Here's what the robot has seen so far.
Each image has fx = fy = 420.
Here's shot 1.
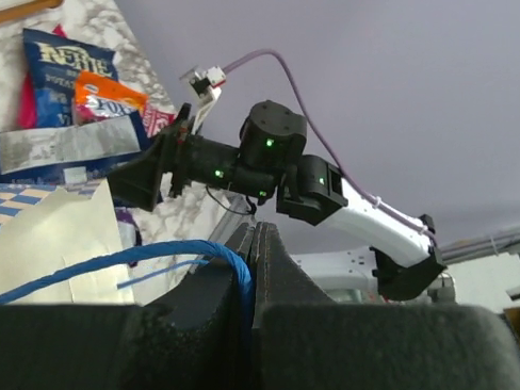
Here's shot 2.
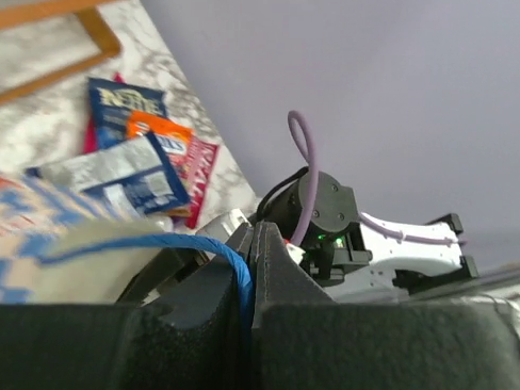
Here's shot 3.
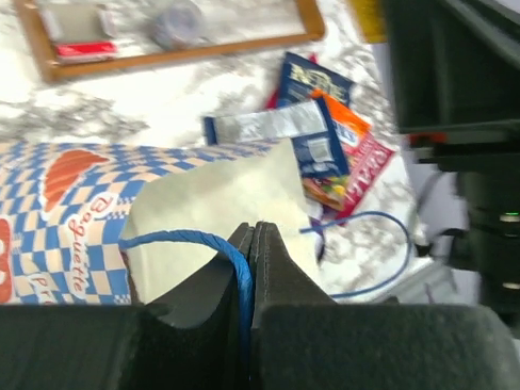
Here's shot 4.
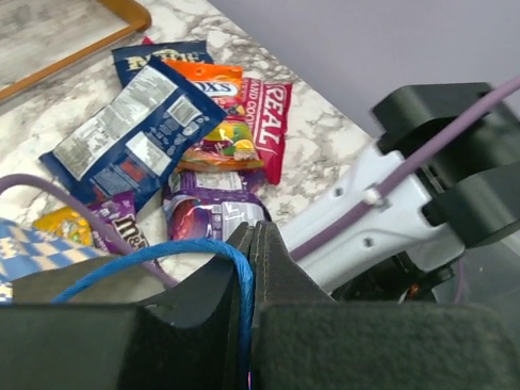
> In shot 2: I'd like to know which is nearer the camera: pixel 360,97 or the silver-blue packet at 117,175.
The silver-blue packet at 117,175.
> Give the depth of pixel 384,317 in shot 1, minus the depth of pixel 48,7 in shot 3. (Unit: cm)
-47.2 centimetres.
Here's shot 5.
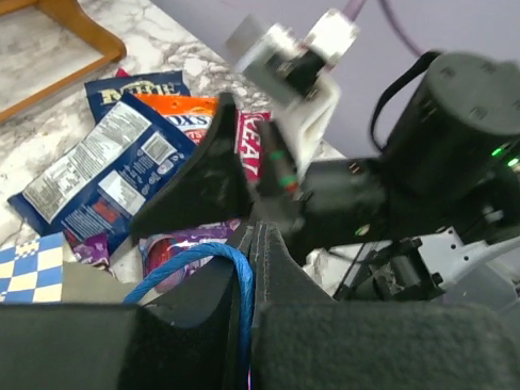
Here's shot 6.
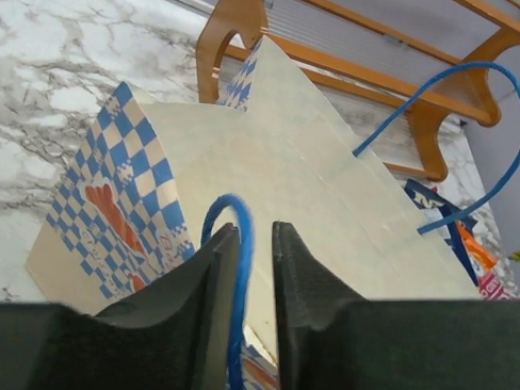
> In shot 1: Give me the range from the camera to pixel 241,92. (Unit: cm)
89.4 centimetres.
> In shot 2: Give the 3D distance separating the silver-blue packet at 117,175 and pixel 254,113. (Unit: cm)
43.3 centimetres.
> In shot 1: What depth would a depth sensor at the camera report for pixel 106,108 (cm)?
61.0 centimetres.
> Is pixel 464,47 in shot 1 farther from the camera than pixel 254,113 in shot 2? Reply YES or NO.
NO.
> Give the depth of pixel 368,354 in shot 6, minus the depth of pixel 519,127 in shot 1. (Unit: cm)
-74.1 centimetres.
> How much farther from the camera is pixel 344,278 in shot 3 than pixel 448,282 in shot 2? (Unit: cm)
18.7 centimetres.
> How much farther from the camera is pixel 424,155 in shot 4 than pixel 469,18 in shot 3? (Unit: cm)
3.8 centimetres.
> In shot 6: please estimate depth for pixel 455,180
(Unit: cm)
86.2 centimetres.
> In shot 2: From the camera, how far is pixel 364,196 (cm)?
95.6 centimetres.
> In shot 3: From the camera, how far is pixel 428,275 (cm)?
88.5 centimetres.
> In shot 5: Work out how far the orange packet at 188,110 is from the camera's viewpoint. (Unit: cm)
58.4 centimetres.
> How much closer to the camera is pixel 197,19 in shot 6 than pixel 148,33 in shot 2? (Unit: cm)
21.7 centimetres.
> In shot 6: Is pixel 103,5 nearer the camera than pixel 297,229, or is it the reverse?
Pixel 297,229.
